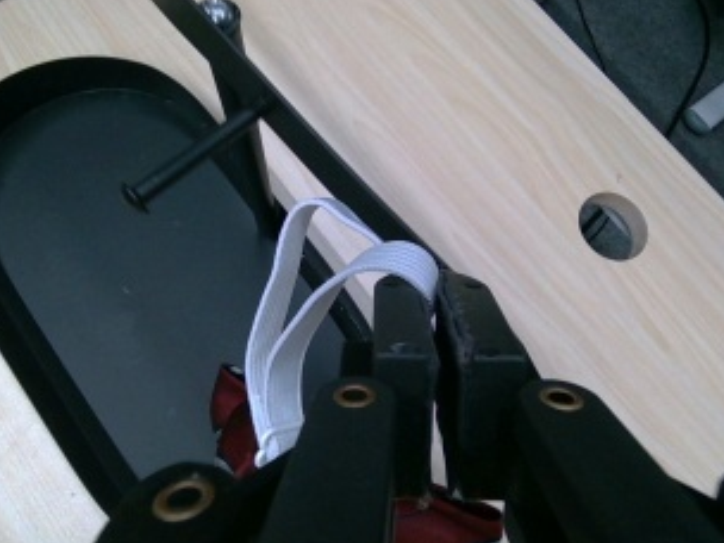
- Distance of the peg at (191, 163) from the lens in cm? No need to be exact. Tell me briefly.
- The depth at the peg at (191, 163) is 13 cm.
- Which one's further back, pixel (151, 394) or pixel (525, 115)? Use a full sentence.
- Between pixel (151, 394) and pixel (525, 115), the object deeper in the scene is pixel (525, 115).
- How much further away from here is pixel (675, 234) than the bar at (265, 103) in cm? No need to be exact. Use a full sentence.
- Pixel (675, 234) sits deeper in the scene than the bar at (265, 103), by 21 cm.
